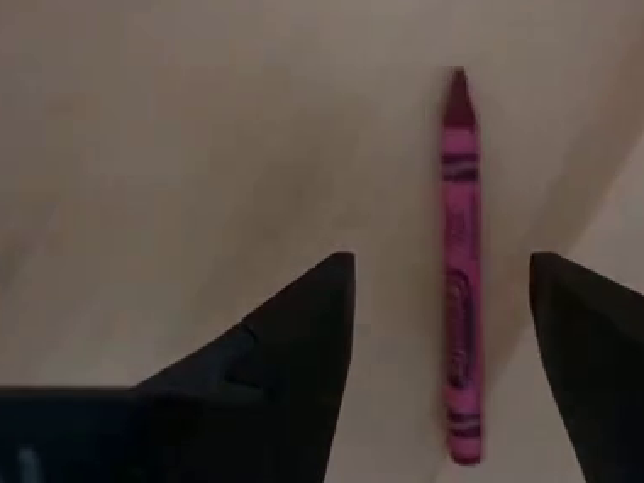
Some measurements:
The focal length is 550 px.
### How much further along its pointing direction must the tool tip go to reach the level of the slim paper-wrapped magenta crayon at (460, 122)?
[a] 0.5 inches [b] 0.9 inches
[b] 0.9 inches

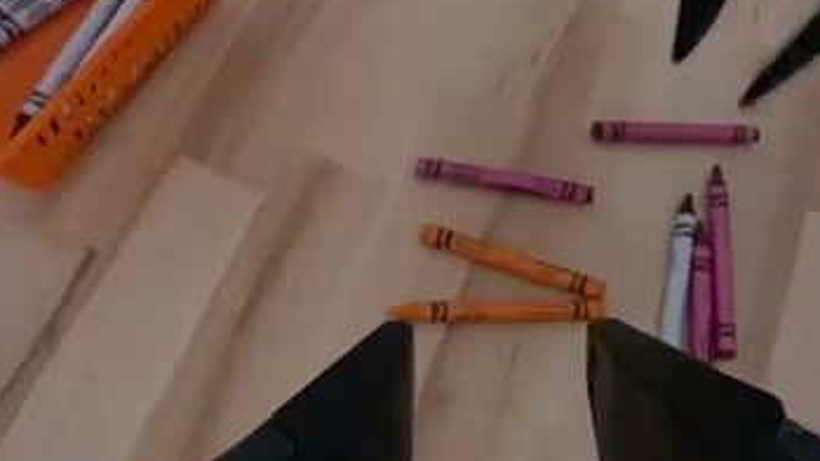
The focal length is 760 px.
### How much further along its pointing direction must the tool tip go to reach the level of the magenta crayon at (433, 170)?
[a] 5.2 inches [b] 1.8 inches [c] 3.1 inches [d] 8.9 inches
[d] 8.9 inches

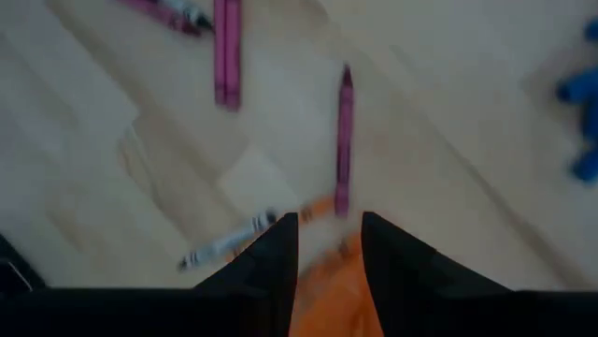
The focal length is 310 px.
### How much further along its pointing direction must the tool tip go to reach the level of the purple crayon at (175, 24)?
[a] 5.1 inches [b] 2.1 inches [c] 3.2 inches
[a] 5.1 inches

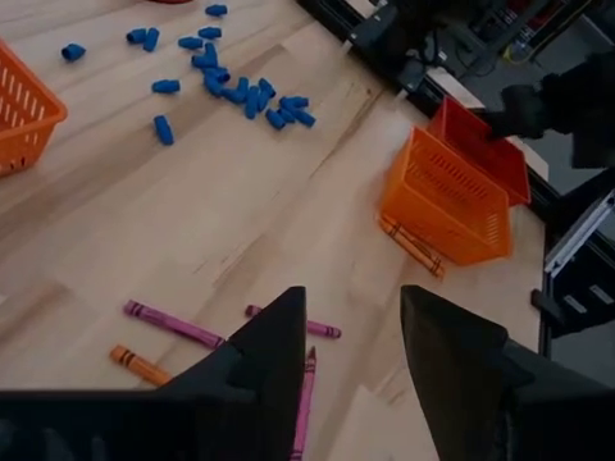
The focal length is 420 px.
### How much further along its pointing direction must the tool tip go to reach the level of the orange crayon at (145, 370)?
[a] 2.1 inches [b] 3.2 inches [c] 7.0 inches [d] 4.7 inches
[d] 4.7 inches

